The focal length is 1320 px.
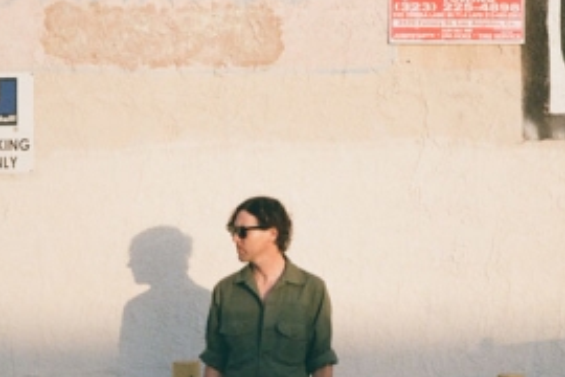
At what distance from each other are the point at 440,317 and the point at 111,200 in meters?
1.78

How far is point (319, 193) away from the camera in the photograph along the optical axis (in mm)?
6771

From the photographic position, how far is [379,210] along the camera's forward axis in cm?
677

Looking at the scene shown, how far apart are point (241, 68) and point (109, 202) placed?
0.97 meters

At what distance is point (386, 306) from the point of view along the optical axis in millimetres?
6760

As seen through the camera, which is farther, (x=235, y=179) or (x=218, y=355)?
(x=235, y=179)

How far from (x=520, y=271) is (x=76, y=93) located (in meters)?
2.45

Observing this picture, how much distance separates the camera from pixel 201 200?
6.79 meters

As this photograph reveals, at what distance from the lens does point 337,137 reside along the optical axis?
6776mm

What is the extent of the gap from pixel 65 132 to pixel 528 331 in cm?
258

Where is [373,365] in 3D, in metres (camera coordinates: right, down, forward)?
(0.46, 0.90, 6.75)

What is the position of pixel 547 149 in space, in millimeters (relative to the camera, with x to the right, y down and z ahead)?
(1354, -198, 6737)

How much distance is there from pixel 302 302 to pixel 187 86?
1773 mm

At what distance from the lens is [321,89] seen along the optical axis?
677 cm

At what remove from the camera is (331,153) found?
6781mm

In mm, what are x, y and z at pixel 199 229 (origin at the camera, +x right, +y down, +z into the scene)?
(-422, 208, 6790)

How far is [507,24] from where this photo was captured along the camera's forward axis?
265 inches

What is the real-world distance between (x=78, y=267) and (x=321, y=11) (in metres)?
1.81

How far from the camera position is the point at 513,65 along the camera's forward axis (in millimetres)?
6736

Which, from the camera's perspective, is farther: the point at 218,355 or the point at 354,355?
the point at 354,355
